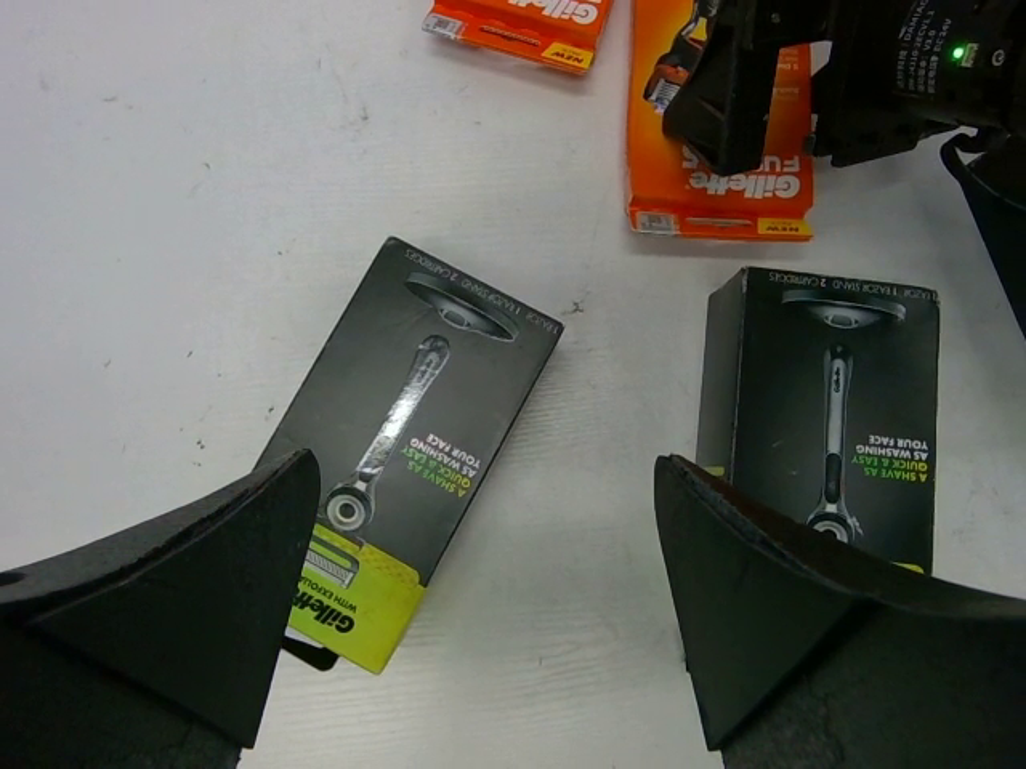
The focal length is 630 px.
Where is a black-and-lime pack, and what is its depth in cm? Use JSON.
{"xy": [414, 391], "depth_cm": 29.3}
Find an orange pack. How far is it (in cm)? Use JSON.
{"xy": [553, 32], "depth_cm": 35.4}
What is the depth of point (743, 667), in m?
0.094
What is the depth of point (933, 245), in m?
0.360
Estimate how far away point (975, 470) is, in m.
0.344
